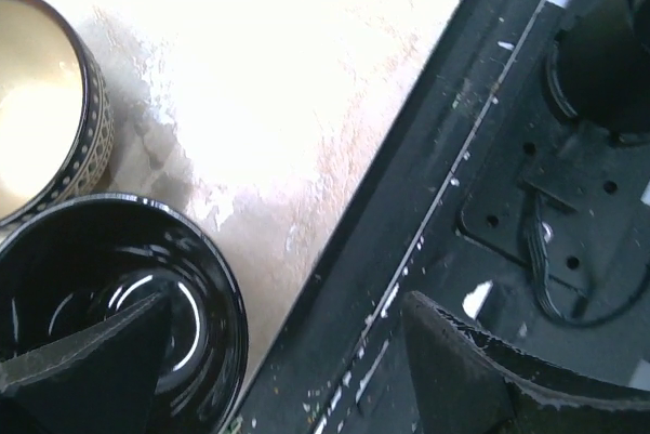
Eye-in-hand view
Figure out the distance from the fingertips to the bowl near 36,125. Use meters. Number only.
0.177
